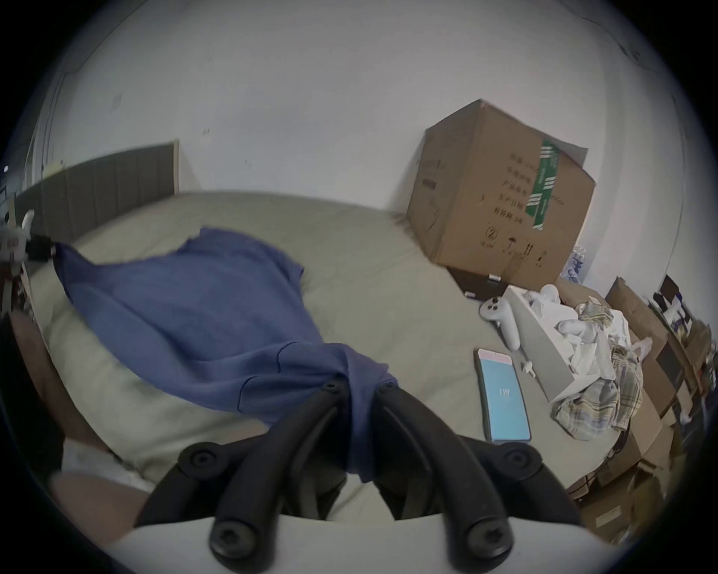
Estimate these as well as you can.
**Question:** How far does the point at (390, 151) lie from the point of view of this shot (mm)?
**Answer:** 939 millimetres

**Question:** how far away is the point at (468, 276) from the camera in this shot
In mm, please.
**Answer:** 561 millimetres

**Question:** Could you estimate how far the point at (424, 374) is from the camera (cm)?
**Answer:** 26.0 centimetres

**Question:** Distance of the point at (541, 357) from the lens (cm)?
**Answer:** 27.7 centimetres

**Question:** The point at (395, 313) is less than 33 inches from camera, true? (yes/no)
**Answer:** yes

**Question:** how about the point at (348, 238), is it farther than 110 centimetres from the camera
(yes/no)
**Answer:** no

